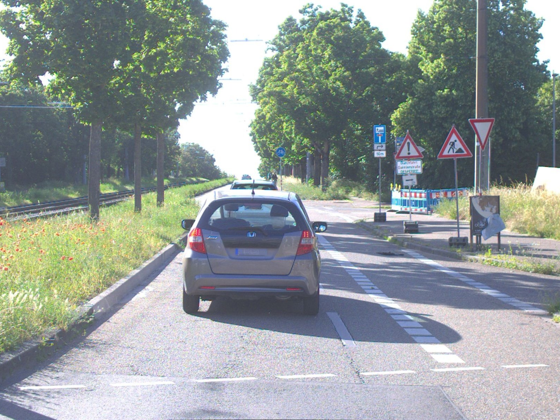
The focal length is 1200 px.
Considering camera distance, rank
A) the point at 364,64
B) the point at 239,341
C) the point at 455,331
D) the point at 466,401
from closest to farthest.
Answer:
the point at 466,401 → the point at 239,341 → the point at 455,331 → the point at 364,64

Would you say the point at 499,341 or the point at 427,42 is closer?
the point at 499,341

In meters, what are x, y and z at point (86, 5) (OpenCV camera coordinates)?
(-4.15, -4.37, 25.67)

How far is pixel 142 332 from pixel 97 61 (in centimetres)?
1522

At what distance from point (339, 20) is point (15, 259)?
5884cm

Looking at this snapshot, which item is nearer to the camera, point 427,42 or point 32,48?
point 32,48

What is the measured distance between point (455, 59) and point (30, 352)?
57.5 meters

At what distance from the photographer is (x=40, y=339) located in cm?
1077

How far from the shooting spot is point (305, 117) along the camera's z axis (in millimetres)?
70964

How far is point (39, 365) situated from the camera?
10.1 meters

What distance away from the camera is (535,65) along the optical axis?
64817 mm

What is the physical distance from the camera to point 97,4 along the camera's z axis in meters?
25.7

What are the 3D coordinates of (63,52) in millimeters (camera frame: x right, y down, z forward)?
(-4833, -3500, 26727)

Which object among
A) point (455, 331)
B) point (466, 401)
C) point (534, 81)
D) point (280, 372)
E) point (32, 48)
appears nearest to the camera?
point (466, 401)

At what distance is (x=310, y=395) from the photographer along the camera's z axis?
30.6ft

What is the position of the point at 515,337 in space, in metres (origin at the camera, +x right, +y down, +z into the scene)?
(2.59, 1.39, 13.25)

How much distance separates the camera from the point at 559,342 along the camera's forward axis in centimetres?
1294

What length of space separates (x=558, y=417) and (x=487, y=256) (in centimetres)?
1768

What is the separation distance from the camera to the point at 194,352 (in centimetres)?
1141

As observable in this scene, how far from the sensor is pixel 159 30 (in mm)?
30564

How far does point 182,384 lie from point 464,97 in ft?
185

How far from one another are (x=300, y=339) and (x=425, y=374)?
96.7 inches

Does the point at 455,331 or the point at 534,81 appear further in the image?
the point at 534,81
